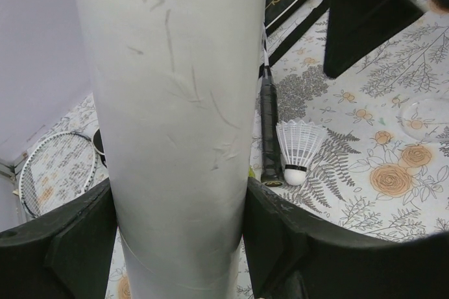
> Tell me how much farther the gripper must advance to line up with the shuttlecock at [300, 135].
Approximately 150 millimeters
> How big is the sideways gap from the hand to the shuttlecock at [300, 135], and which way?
141 millimeters right
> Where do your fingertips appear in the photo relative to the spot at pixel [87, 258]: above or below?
Above
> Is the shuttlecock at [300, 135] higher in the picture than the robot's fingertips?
Yes
